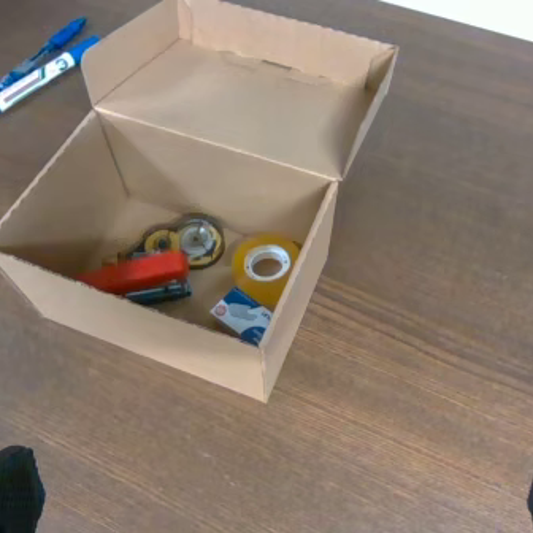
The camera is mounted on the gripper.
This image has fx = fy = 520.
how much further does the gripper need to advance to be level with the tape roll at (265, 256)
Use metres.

Roughly 0.320 m.

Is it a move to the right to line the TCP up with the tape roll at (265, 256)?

no

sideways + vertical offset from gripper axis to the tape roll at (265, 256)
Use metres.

Left: 0.020 m, down: 0.083 m.

